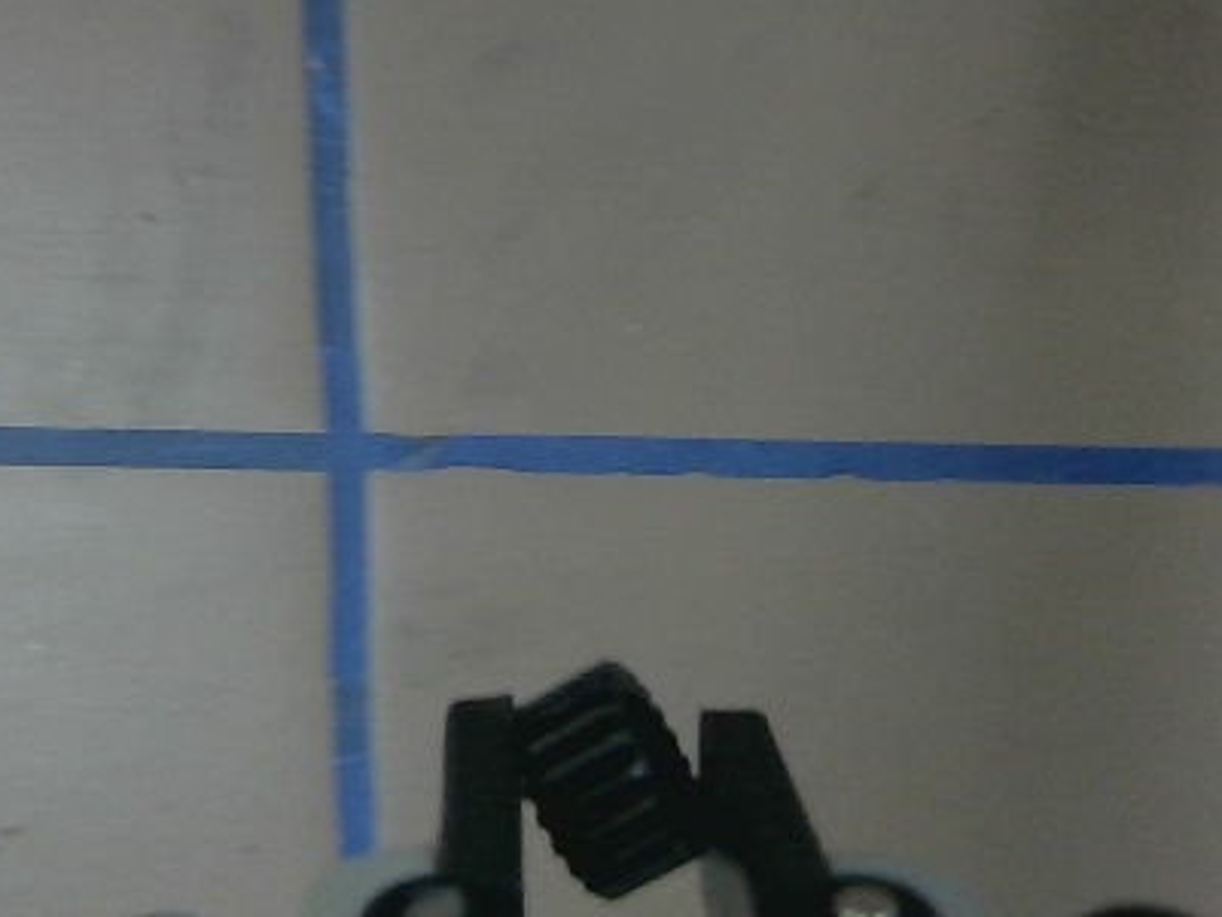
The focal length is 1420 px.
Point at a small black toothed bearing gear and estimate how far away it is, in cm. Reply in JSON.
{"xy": [607, 778], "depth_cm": 14.3}
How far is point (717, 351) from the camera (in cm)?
33.8
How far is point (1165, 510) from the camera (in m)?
0.343
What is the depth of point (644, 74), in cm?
32.3
